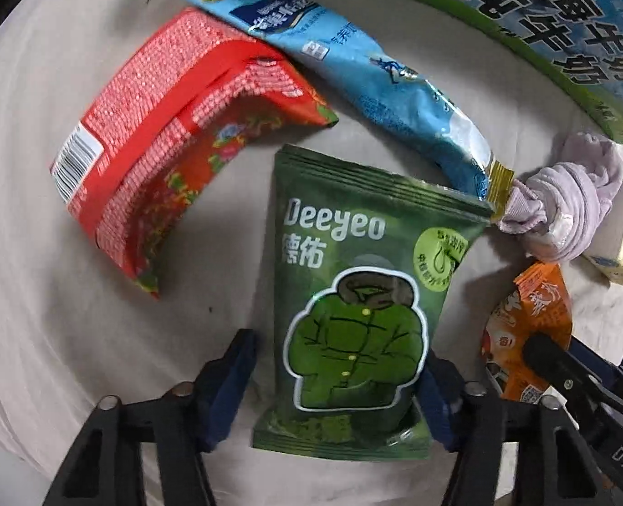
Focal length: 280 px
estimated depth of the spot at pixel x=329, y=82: 10 cm
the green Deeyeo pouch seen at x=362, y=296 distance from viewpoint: 9 cm
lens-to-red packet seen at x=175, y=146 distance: 8 cm
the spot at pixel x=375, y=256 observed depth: 8 cm
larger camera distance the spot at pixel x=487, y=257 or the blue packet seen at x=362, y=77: The spot at pixel x=487, y=257
